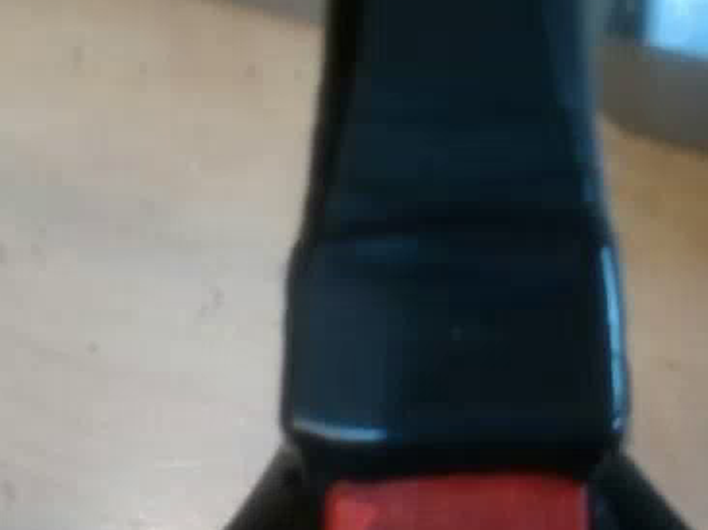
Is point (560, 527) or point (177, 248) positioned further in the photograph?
point (177, 248)

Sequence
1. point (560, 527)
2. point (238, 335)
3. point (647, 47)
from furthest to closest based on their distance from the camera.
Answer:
point (238, 335), point (647, 47), point (560, 527)

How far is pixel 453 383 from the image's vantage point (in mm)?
89

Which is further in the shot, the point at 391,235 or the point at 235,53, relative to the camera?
the point at 235,53

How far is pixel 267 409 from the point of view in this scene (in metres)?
0.279

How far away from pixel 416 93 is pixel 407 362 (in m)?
0.023

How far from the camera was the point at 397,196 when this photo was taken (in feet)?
0.309

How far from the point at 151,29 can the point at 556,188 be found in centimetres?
22.1

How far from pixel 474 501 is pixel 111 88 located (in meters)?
0.229

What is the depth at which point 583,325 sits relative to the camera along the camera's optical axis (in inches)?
3.55

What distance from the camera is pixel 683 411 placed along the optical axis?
261 mm

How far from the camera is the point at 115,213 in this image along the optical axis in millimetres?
293

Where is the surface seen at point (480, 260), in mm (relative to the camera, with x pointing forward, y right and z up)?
(92, 10, 0)

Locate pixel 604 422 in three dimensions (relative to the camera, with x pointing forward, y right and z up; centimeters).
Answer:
(8.9, 1.9, -1.2)

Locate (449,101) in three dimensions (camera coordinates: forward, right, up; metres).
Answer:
(0.097, 0.008, 0.013)

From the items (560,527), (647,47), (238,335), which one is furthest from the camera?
(238,335)

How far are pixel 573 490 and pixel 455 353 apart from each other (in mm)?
14

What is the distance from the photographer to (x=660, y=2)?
220mm

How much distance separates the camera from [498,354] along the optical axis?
90mm

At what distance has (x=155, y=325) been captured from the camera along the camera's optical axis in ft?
0.942

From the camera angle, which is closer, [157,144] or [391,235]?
[391,235]

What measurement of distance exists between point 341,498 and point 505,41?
0.040m
